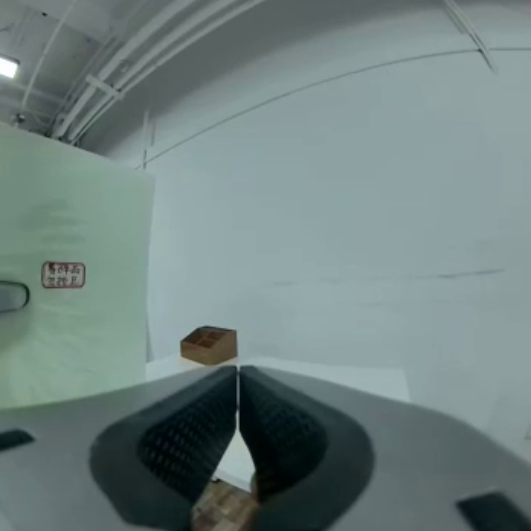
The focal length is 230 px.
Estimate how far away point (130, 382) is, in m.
0.307
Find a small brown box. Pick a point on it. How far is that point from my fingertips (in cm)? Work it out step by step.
Where the fingertips would meet: pixel (218, 361), depth ≈ 10.7 cm
Small brown box: pixel (208, 347), depth ≈ 94.2 cm
Forward = object depth - fingertip depth = 94.2 - 10.7 = 83.5 cm
Right of the fingertips ≈ -10.0 cm
Down from the fingertips ≈ 34.8 cm
Distance = √(forward² + right² + down²) = √(83.5² + (-10.0)² + 34.8²) = 91.0 cm
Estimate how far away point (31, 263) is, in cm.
21.0
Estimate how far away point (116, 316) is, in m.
0.298
